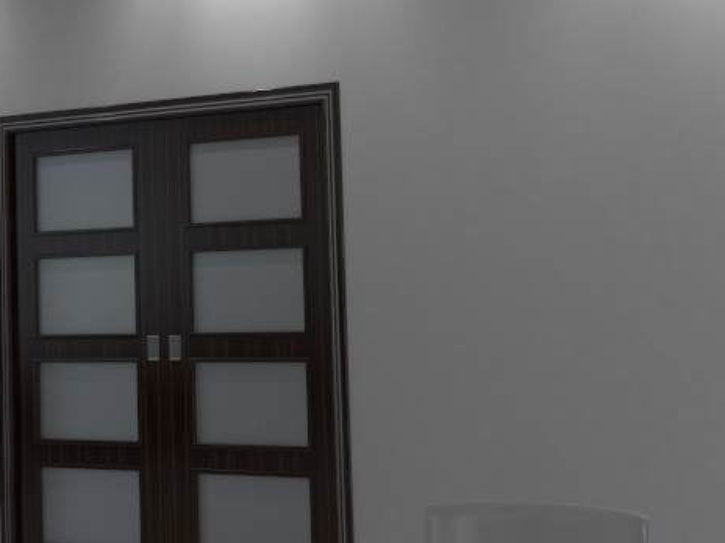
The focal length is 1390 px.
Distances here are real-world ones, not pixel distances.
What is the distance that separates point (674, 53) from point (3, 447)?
338cm

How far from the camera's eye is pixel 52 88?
19.9 ft

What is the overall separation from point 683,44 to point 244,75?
181 centimetres

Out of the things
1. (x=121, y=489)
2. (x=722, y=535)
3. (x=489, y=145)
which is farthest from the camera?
(x=121, y=489)

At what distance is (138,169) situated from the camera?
5866mm

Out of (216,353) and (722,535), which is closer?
(722,535)

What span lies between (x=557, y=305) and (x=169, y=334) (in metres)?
1.72

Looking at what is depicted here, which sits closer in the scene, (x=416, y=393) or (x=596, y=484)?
(x=596, y=484)

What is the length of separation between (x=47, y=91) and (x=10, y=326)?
105 centimetres

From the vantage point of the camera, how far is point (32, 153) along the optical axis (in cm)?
613

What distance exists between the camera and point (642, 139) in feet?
15.7

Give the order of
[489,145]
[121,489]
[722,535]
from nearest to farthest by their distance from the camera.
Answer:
[722,535] → [489,145] → [121,489]

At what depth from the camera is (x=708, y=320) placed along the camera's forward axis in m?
4.70

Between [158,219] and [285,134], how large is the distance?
2.31 ft

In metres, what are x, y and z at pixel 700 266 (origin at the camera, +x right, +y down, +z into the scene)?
(1.16, -0.02, 4.71)

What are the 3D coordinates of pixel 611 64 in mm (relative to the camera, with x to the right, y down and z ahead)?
(883, -733, 4843)

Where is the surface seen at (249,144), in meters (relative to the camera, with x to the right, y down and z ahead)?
(-0.46, -0.52, 5.62)

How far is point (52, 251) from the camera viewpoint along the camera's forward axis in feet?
20.0

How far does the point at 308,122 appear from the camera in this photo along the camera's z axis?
5464 millimetres

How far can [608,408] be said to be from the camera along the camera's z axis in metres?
4.88

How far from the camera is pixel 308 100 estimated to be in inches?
214

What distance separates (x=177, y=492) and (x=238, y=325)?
2.44 feet

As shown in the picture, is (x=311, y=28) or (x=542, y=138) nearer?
(x=542, y=138)
